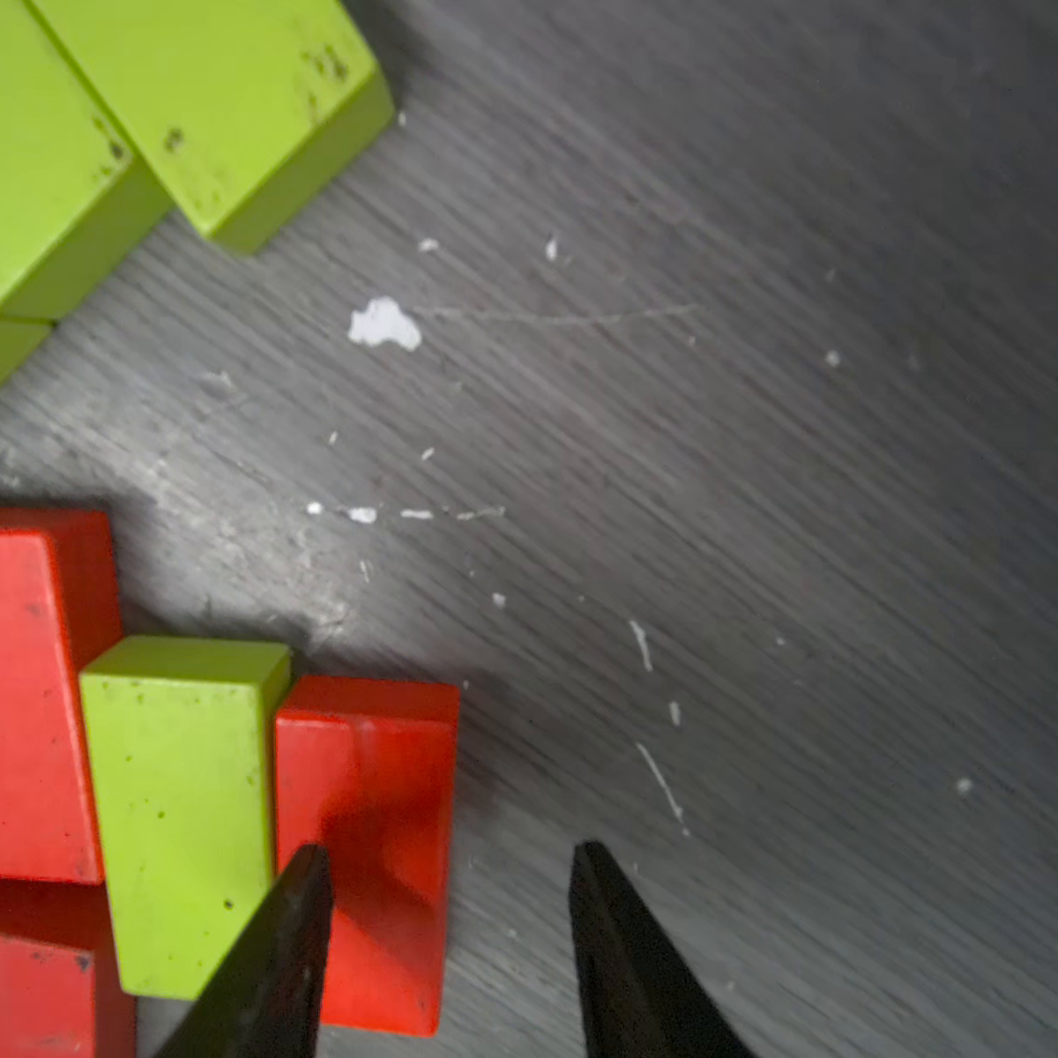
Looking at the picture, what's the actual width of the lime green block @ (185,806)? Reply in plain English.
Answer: To grasp the lime green block @ (185,806), the gripper must open about 2.9 cm.
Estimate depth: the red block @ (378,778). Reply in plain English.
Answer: The image puts the red block @ (378,778) at a depth of 9.3 cm.
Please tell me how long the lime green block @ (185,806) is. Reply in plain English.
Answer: The object referred to as the lime green block @ (185,806) is roughly 6.2 cm long.
